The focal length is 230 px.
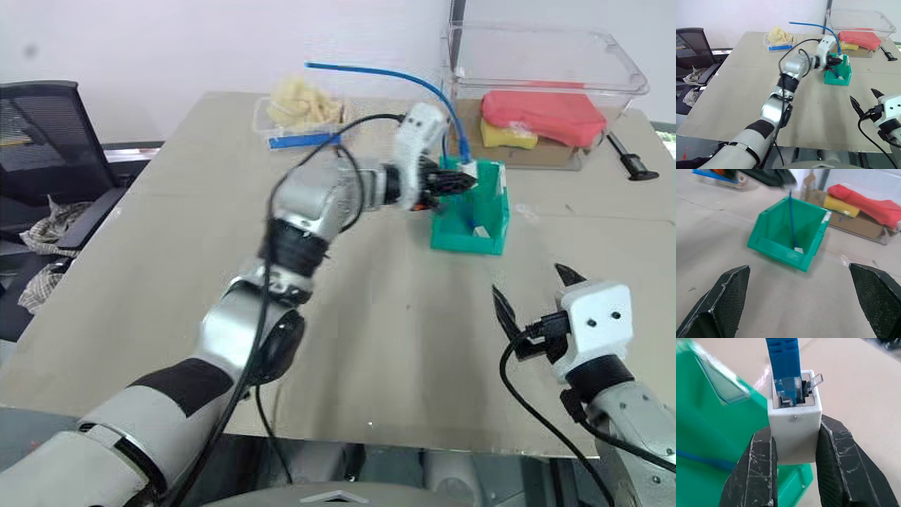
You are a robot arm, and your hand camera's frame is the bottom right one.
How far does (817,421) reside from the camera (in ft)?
0.27

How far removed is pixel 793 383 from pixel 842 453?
2.9 cm

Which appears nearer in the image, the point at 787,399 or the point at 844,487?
the point at 844,487

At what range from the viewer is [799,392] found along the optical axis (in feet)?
0.27

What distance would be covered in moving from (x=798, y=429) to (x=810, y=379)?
19 mm

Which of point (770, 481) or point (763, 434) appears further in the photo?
point (763, 434)

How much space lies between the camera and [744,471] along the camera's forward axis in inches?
2.60

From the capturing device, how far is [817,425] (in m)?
0.08

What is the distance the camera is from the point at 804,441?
0.290ft

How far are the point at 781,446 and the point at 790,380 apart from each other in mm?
26

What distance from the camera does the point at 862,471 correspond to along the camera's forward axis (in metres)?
0.06

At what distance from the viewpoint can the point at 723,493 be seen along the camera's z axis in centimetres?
6.1

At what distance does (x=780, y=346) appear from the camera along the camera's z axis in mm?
77

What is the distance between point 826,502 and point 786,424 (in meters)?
0.03

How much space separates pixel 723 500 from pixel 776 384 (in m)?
0.04

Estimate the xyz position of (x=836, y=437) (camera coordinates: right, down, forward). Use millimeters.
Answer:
(16, 5, 78)

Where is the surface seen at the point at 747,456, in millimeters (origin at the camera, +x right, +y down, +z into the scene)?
(-13, 11, 72)

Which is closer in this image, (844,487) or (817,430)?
(844,487)

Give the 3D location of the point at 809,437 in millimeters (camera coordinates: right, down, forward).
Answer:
(8, 6, 87)

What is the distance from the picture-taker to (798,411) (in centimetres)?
8.0

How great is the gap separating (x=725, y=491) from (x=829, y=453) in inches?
1.28
